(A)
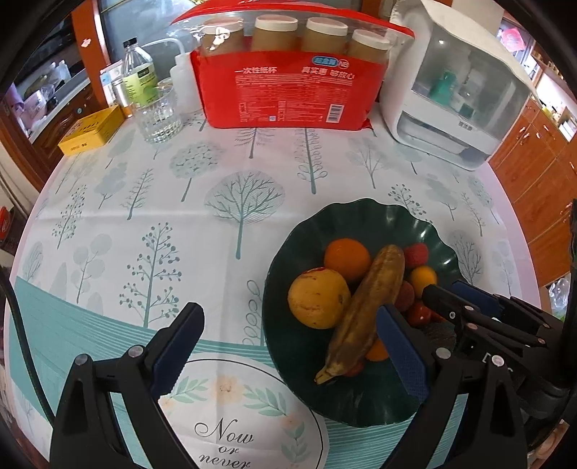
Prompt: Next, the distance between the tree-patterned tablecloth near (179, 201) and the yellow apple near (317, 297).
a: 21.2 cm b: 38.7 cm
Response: a: 21.2 cm

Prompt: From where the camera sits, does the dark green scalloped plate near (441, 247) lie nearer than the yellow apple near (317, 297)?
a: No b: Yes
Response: a: No

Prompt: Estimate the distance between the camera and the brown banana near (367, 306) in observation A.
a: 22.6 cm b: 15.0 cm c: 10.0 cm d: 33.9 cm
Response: b: 15.0 cm

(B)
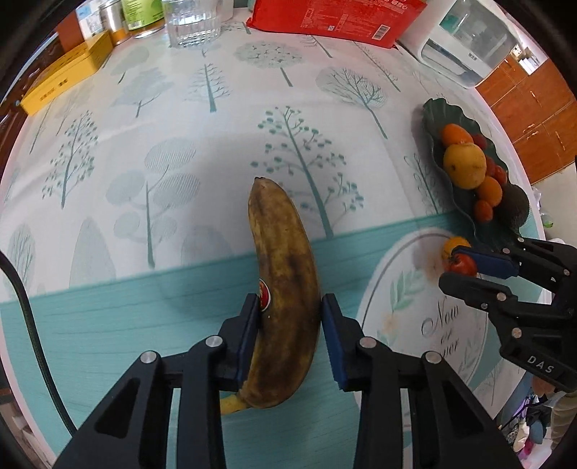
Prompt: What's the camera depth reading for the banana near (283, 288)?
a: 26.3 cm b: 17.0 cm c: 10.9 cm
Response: c: 10.9 cm

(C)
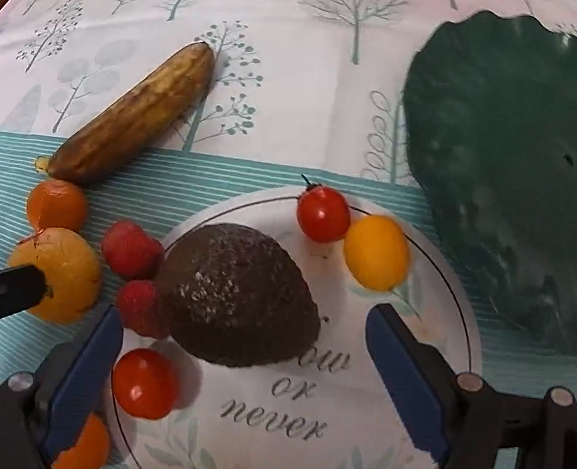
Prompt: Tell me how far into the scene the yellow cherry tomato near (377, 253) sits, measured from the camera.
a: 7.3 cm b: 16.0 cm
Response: b: 16.0 cm

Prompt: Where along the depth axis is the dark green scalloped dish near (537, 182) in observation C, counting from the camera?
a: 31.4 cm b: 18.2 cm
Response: b: 18.2 cm

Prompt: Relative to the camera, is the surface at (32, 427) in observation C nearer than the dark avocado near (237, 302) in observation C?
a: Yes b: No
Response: a: Yes

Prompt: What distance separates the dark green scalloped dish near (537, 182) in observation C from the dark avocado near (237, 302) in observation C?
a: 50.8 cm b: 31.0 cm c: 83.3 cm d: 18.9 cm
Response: d: 18.9 cm

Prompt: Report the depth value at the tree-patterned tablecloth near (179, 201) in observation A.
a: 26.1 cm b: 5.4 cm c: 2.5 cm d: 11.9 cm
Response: a: 26.1 cm

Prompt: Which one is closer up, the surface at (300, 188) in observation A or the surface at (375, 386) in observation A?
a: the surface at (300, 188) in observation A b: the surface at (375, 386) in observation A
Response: b: the surface at (375, 386) in observation A

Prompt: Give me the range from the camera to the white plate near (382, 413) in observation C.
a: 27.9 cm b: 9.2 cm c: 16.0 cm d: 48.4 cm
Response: c: 16.0 cm

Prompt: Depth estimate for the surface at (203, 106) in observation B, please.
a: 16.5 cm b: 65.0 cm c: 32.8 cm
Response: a: 16.5 cm

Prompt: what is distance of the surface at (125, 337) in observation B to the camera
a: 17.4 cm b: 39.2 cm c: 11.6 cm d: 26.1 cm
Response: c: 11.6 cm

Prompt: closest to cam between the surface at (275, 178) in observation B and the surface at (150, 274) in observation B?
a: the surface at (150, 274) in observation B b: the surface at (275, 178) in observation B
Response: a: the surface at (150, 274) in observation B

